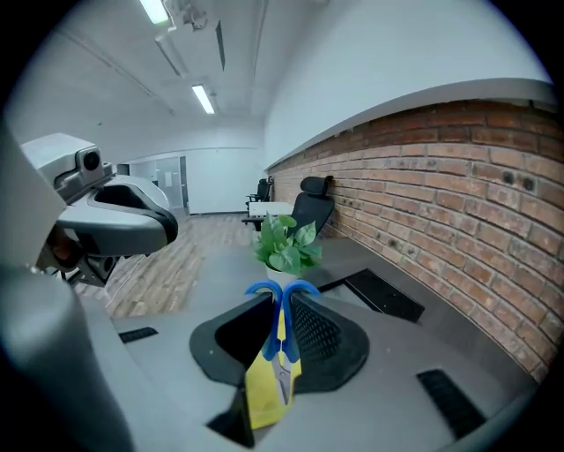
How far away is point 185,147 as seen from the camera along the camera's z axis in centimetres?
306.2

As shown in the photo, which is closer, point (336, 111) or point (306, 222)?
point (336, 111)

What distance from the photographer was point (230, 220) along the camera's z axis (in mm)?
3526

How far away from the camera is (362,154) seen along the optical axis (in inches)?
25.19

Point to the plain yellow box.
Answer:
(262,395)

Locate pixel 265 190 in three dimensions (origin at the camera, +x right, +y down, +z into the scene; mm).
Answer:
(-504, -971, 3297)

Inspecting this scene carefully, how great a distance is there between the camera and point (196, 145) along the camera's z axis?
3128mm

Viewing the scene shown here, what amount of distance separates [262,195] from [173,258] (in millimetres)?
2496

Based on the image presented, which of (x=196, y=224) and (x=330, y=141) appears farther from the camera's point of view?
(x=196, y=224)

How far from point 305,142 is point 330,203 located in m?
0.632

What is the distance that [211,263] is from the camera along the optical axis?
48.9cm

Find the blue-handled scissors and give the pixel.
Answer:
(276, 322)

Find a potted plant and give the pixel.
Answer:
(286, 242)

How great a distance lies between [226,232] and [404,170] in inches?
114.98

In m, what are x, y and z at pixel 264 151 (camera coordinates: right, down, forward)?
(-0.567, -2.111, 3.332)

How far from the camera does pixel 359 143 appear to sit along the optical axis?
0.641m

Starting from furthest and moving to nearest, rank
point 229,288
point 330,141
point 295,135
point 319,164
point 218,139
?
point 218,139
point 295,135
point 319,164
point 330,141
point 229,288

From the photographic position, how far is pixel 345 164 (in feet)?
2.581

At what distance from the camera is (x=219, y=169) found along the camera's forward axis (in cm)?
357.5

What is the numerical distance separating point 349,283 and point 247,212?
420.9 cm
